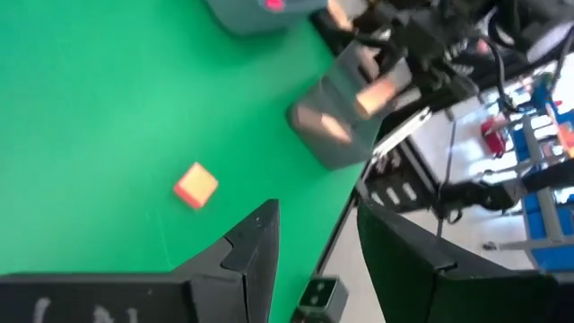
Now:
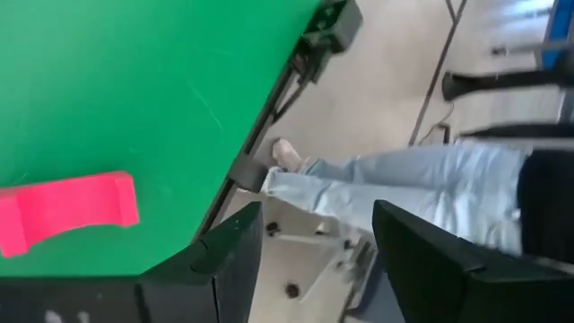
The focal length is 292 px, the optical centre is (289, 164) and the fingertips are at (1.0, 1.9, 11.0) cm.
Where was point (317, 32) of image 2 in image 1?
[311, 307]
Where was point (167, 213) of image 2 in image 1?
out of view
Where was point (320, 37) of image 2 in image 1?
[313, 311]
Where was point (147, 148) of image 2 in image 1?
out of view
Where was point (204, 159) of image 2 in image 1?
out of view
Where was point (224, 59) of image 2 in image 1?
out of view
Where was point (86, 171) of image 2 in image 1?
out of view
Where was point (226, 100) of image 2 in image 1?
out of view
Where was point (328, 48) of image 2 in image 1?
[320, 320]
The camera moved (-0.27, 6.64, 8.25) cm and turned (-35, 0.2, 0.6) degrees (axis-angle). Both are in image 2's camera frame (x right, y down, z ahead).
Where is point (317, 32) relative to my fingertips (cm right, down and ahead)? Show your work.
Same point in image 1: (311, 307)
Lens distortion: small
With the camera's turn undone = (311, 307) rotated by (35, -0.2, -0.6) degrees = (308, 118)
Parallax in y = 118 − 32 = 86 px
Pixels from centre = 118 − 164 = -46 px
Depth = (focal length × move down − pixels from centre × move ahead) ÷ parallax = (292 × 6.64 − (-46) × 8.25) ÷ 86 = (1938.88 − (-379.5)) ÷ 86 = 2318.38 ÷ 86 = 27.0 cm
Right of the camera = (x − centre x) × depth ÷ focal length = (317 − 289) × 27.0 ÷ 292 = 2.6 cm
Down from the camera = (y − centre y) × depth ÷ focal length = (32 − 164) × 27.0 ÷ 292 = -12.2 cm
From the fingertips = (right, down, depth) − fingertips = (2.6, -12.2, 27.0) − (1.0, 1.9, 11.0) = (1.6, -14.1, 16.0) cm
Would closing now pinch that exact spot? no
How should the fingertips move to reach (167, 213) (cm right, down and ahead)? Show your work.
Same point in image 1: out of view, so can't triangulate
Depth by eye ≈ 21.3 cm
Right of the camera = (x − centre x) × depth ÷ focal length = (167 − 289) × 21.3 ÷ 292 = -8.9 cm
Down from the camera = (y − centre y) × depth ÷ focal length = (213 − 164) × 21.3 ÷ 292 = 3.6 cm
From the fingertips = (right, down, depth) − fingertips = (-8.9, 3.6, 21.3) − (1.0, 1.9, 11.0) = (-9.9, 1.7, 10.3) cm
Would closing now pinch that exact spot? no
